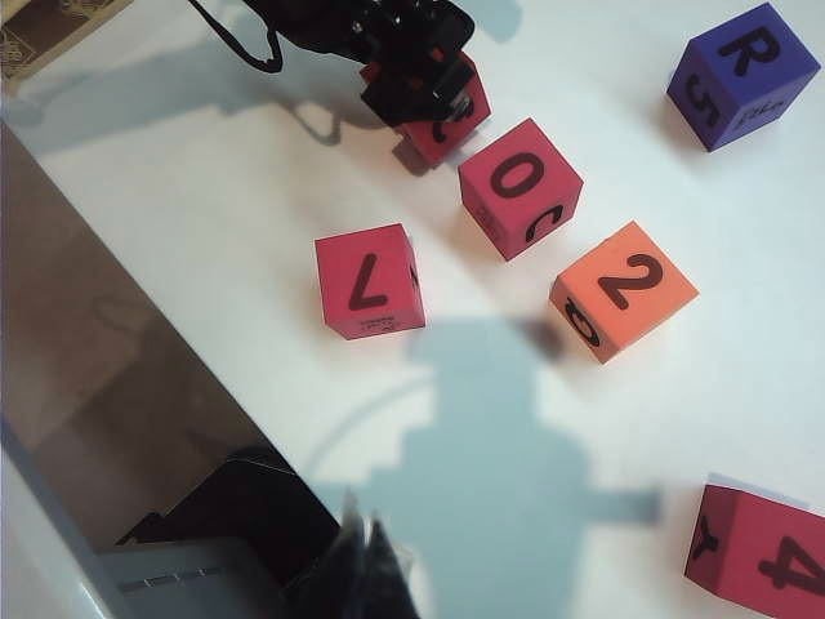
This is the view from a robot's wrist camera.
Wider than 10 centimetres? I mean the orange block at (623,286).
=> no
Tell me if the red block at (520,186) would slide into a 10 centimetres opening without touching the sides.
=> yes
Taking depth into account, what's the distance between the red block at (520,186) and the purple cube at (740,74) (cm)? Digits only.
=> 13.6
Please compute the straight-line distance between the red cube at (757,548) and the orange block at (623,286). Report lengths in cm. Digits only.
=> 13.5
